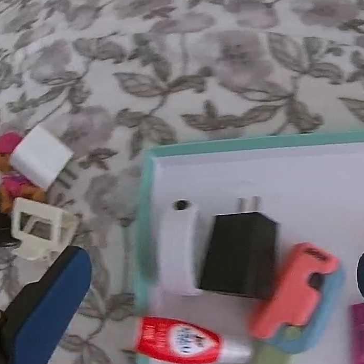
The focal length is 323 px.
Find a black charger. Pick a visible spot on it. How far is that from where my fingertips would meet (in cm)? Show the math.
Where the fingertips would meet: at (224, 243), depth ≈ 12.9 cm
Black charger: at (239, 259), depth ≈ 18.9 cm
Ahead = object depth - fingertip depth = 18.9 - 12.9 = 6.0 cm
Right of the fingertips ≈ 1.0 cm
Down from the fingertips ≈ 2.8 cm
Total distance = √(ahead² + right² + down²) = √(6.0² + 1.0² + 2.8²) = 6.7 cm
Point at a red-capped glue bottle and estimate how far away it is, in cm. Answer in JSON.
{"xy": [185, 341], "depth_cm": 16.3}
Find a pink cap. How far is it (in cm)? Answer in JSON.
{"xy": [6, 142], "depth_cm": 24.3}
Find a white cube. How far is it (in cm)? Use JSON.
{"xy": [42, 157], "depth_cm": 23.1}
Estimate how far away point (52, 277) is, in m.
0.083
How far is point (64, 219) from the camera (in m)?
0.237
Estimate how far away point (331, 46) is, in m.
0.280
